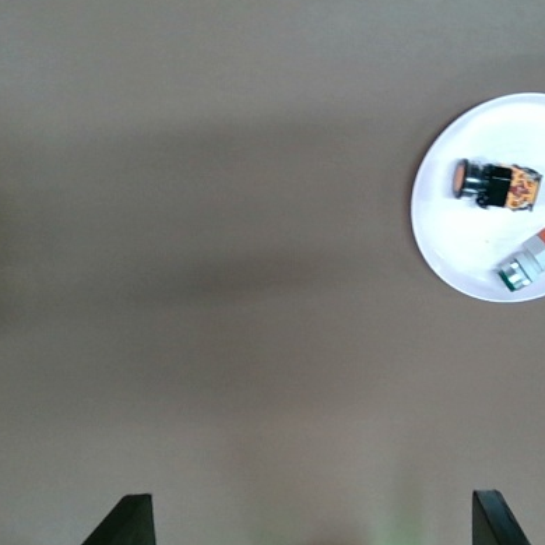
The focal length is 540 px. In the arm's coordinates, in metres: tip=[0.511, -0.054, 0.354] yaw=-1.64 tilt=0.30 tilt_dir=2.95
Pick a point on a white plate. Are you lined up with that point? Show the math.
White plate: pixel (542, 132)
Where the gripper would land: (346, 212)
Offset right in the picture ~ 0.168 m
Offset up in the picture ~ 0.071 m
Picture right, in the arm's axes = (cos(yaw), sin(yaw)) = (cos(-1.64), sin(-1.64)) = (-0.069, -0.998)
Picture up, in the arm's axes = (-sin(yaw), cos(yaw)) = (0.998, -0.069)
Move = offset right * picture right + offset up * picture up = 0.168 * (-0.069, -0.998) + 0.071 * (0.998, -0.069) = (0.059, -0.173) m
New position = tip + move = (0.511, -0.054) + (0.059, -0.173) = (0.570, -0.227) m
Distance to move = sqrt(0.059**2 + (-0.173)**2) = 0.183 m
Lined up (within 0.02 m)? 0.183 >= 0.02, so no
